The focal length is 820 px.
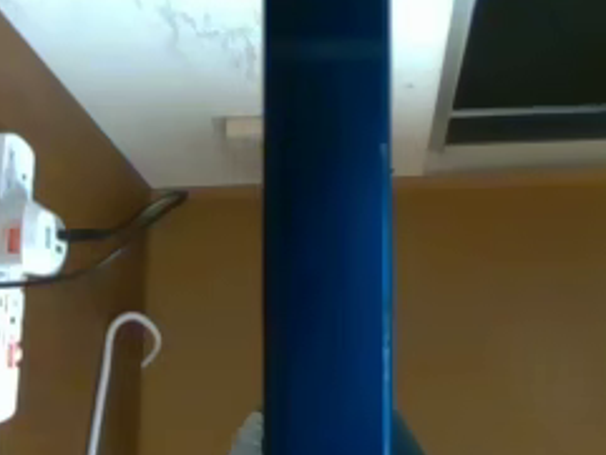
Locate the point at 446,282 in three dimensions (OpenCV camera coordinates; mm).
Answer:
(177, 66, 1009)

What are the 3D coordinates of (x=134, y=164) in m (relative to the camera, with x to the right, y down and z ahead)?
(-0.204, -0.078, 1.001)

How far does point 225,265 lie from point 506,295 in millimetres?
357

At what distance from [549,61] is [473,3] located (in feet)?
0.554

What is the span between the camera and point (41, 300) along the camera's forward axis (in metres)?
0.727

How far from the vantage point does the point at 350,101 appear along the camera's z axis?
68 mm

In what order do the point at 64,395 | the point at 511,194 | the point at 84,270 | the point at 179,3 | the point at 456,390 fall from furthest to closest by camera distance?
the point at 511,194 > the point at 456,390 > the point at 84,270 > the point at 64,395 > the point at 179,3

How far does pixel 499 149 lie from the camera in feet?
3.434

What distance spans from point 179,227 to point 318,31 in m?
1.032

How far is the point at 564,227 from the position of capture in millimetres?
1015

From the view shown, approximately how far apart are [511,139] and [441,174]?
0.100 meters

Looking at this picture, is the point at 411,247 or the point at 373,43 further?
the point at 411,247

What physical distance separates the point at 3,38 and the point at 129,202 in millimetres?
365

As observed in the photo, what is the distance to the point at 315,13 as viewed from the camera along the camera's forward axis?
0.068m

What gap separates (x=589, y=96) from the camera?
0.921 meters

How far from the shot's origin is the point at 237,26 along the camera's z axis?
0.678 metres

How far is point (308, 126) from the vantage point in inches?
2.67

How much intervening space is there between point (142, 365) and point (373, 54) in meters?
0.996

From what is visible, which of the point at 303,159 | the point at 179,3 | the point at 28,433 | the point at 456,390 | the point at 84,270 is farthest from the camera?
the point at 456,390

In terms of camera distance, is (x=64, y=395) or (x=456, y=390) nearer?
(x=64, y=395)

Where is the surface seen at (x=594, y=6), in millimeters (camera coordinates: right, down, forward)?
(267, -203, 724)

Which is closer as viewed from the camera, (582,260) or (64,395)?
(64,395)

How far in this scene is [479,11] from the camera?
2.357 ft
